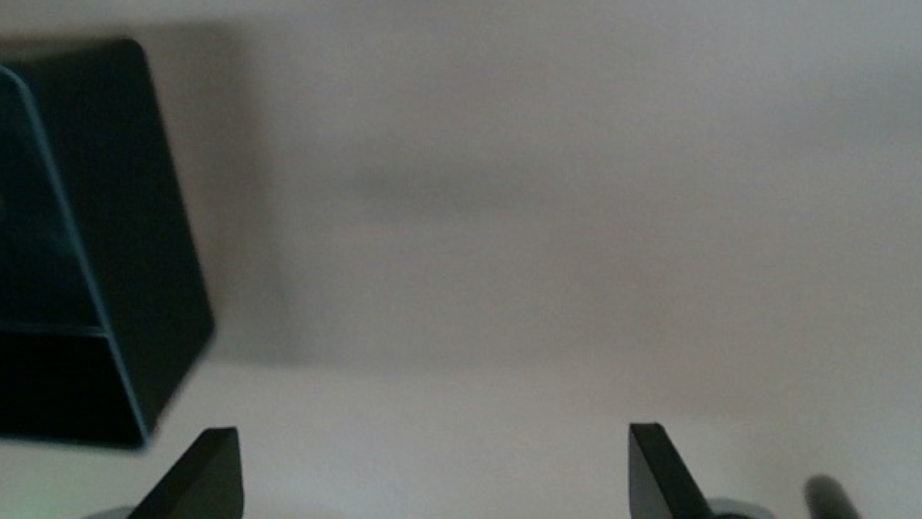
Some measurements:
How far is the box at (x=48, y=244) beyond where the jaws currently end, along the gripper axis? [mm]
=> 274
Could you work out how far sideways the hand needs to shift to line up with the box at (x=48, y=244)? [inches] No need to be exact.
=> 11 left
